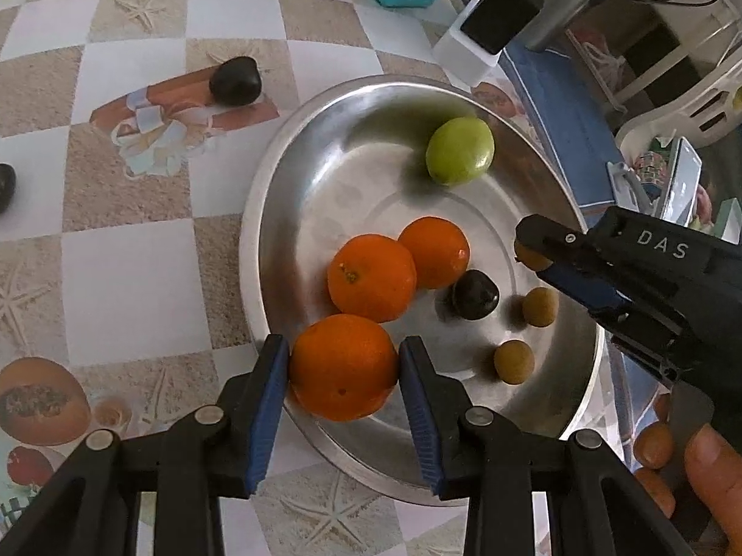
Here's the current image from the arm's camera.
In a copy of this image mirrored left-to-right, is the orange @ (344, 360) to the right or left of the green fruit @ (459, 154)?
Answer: right
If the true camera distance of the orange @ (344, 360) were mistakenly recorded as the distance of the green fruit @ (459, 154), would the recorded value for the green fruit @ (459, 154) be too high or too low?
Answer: too low
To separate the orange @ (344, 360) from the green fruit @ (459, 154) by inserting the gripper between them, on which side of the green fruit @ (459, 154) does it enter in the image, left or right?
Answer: left
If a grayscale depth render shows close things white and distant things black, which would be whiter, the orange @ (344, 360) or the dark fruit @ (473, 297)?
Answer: the orange
